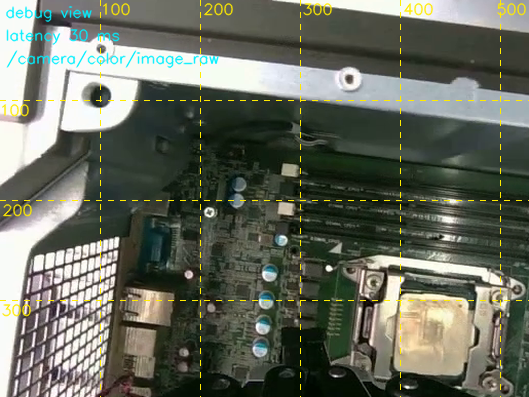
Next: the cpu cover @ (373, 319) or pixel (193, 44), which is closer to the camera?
Between the cpu cover @ (373, 319) and pixel (193, 44), the lens is nearest to pixel (193, 44).
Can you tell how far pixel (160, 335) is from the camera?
In camera coordinates, pixel (160, 335) has a depth of 21.3 centimetres.
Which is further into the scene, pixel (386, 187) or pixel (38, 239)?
Comparing pixel (386, 187) with pixel (38, 239), the object at greater depth is pixel (386, 187).
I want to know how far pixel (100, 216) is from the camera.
The picture puts pixel (100, 216) at a depth of 15.1 centimetres.
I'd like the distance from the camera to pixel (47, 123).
Seen from the camera, pixel (47, 123) lies at a depth of 8.4 centimetres.
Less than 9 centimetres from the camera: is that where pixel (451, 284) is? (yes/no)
No.
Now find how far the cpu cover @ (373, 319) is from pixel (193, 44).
The distance of pixel (193, 44) from the cpu cover @ (373, 319) is about 18.5 centimetres.
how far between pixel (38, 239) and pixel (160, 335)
A string stretched from pixel (38, 239) to pixel (160, 335) would measure 12.9 centimetres.
